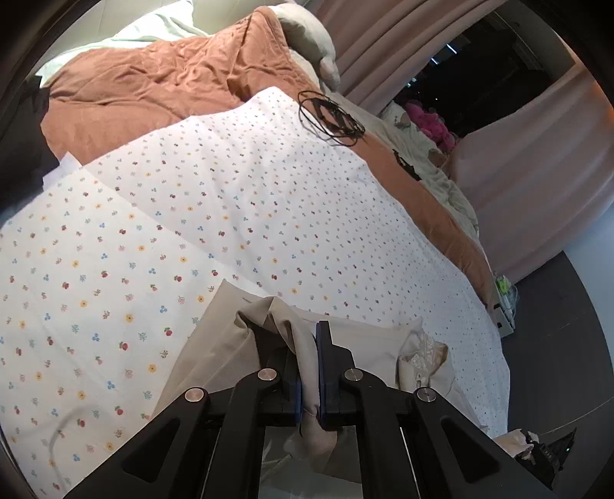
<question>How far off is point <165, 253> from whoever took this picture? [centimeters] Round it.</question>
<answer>20 centimeters.</answer>
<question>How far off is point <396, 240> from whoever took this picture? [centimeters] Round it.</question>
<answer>51 centimeters.</answer>
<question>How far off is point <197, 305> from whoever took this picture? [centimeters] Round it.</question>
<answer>20 centimeters.</answer>
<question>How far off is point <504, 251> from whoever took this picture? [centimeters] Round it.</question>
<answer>129 centimeters.</answer>
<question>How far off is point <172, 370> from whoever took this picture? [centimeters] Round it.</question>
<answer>15 centimeters.</answer>
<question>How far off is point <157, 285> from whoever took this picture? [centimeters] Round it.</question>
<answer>18 centimeters.</answer>
